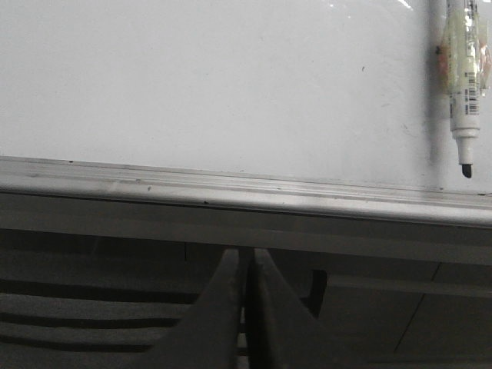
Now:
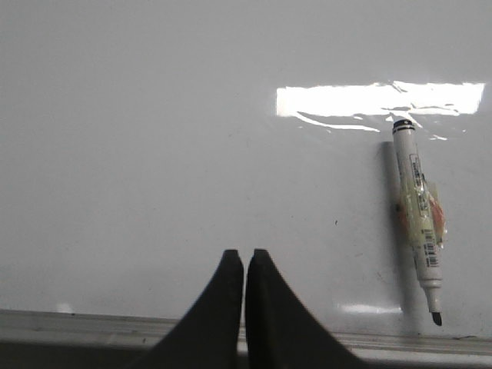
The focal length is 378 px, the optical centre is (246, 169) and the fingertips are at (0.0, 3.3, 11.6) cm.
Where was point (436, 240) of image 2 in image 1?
[480, 85]
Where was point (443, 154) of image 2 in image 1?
out of view
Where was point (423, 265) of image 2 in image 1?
[460, 113]
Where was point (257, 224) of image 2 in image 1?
[270, 70]
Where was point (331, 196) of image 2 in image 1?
[360, 37]
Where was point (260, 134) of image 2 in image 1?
out of view
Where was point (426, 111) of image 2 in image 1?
out of view
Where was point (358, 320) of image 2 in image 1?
[377, 174]
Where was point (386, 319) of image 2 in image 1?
[407, 173]
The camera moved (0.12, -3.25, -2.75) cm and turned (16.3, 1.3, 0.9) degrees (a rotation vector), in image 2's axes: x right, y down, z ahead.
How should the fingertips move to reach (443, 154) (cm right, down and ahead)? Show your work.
Match in image 1: out of view, so can't triangulate
Depth ≈ 28.4 cm
Right of the camera ≈ 14.6 cm
Down from the camera ≈ -1.1 cm
From the fingertips = (right, down, depth) - fingertips = (14.6, -1.1, 28.4) - (0.0, 3.3, 11.6) = (14.6, -4.4, 16.8) cm
Between the fingers? no
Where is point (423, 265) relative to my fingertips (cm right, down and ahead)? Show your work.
Match in image 1: (460, 113)
Lens distortion: small
Without the rotation = (460, 113) rotated by (-16.3, -1.3, -0.9) degrees = (448, 218)
Parallax in y = 218 - 265 = -47 px
Pixels from centre = 218 - 169 = 49 px
Depth = (focal length * move down - pixels from centre * move ahead) / parallax = (378 * (-3.25) - 49 * (-2.75)) / (-47) = (-1228.5 - (-134.75)) / (-47) = -1093.75 / (-47) = 23.3 cm
Right of the camera ≈ 10.8 cm
Down from the camera ≈ 5.9 cm
From the fingertips = (right, down, depth) - fingertips = (10.8, 5.9, 23.3) - (0.0, 3.3, 11.6) = (10.8, 2.6, 11.7) cm
Between the fingers? no
